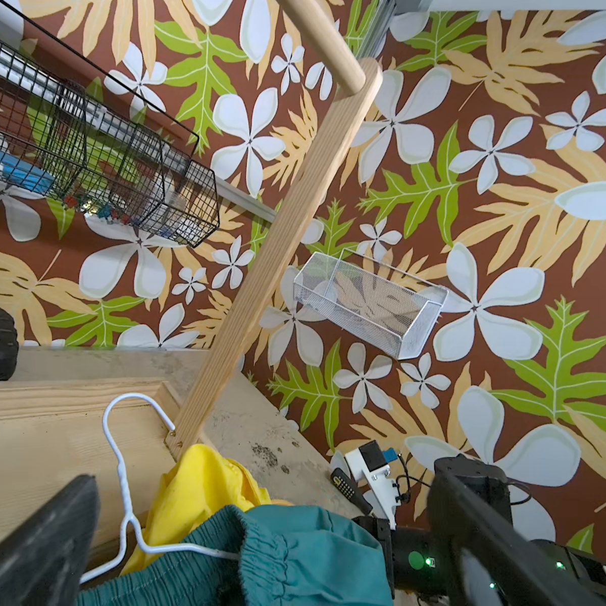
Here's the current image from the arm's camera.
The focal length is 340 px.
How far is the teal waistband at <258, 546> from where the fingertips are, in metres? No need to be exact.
0.18
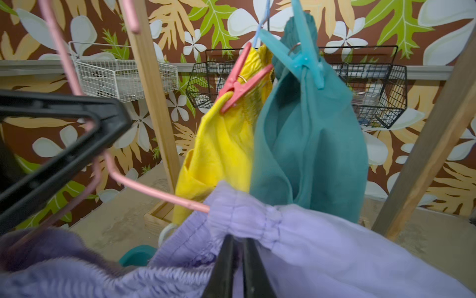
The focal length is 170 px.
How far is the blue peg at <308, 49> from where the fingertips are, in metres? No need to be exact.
0.12
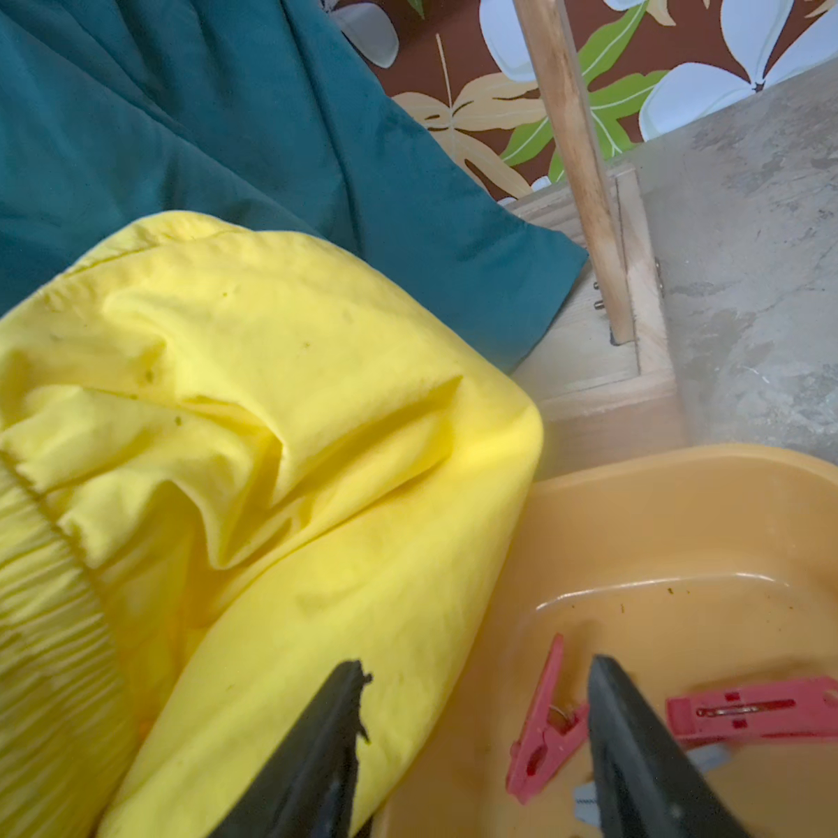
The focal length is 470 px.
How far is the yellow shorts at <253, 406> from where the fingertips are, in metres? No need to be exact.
0.09
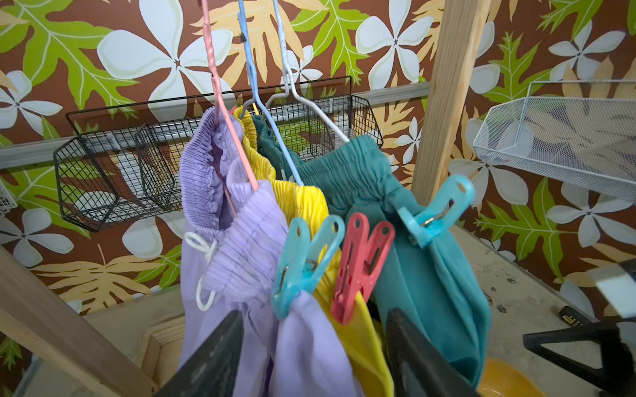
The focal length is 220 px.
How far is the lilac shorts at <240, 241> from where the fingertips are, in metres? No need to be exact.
0.05
